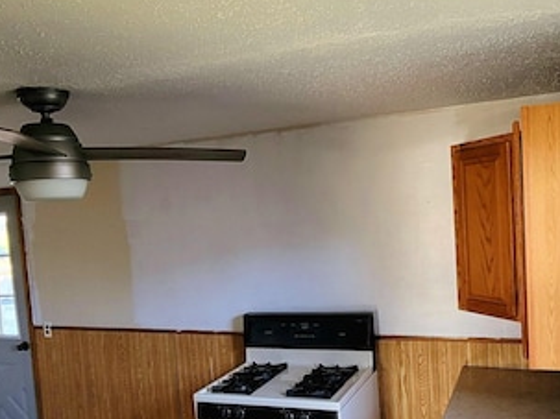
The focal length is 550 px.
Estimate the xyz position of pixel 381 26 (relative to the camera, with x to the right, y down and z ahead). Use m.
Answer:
(0.28, -0.50, 1.55)

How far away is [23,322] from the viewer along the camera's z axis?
4.33 metres

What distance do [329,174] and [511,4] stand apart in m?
1.86

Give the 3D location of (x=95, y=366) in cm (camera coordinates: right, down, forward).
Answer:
(-132, 114, 400)

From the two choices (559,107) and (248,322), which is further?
(248,322)

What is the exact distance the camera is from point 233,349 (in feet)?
11.5

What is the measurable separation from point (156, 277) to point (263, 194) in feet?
3.25

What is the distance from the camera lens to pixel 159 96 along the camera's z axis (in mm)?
2254

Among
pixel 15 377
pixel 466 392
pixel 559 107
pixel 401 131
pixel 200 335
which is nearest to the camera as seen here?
pixel 559 107

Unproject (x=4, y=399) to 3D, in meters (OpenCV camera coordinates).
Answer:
(-2.18, 1.52, 4.43)

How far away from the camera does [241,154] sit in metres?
2.17

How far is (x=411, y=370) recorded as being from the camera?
303cm

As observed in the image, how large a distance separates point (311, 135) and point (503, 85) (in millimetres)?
1160

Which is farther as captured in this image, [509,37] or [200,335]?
[200,335]

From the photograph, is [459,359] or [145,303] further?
[145,303]

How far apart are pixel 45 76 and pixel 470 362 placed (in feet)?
7.96

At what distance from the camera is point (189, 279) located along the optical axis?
3666 millimetres

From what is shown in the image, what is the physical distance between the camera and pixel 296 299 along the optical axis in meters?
3.35

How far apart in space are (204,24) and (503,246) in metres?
1.25

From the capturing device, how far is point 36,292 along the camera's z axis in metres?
4.23

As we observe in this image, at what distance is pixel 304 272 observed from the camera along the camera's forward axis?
331 centimetres

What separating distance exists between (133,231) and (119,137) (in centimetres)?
76

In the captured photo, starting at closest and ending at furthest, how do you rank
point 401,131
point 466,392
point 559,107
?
point 559,107, point 466,392, point 401,131
